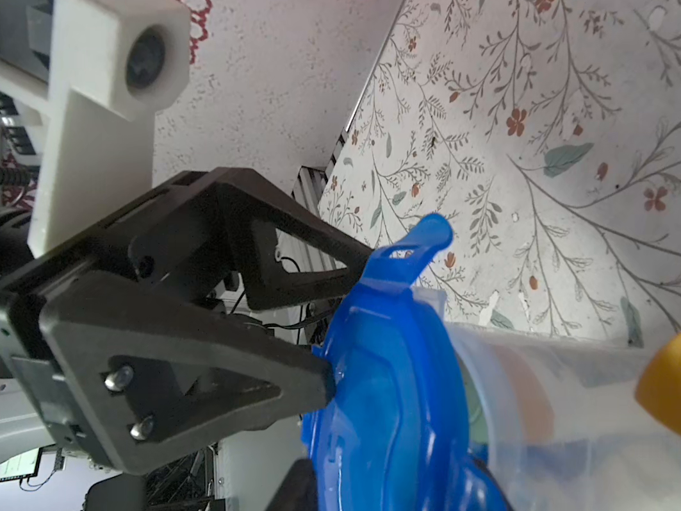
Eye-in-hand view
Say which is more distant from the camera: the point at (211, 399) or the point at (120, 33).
The point at (211, 399).
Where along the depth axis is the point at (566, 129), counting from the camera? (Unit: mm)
243 mm.
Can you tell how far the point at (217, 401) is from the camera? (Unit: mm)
140 mm.
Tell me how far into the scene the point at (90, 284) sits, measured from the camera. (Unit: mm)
126 mm.
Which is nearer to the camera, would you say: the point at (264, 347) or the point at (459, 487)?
The point at (459, 487).
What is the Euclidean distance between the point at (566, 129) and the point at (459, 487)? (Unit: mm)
225 mm.
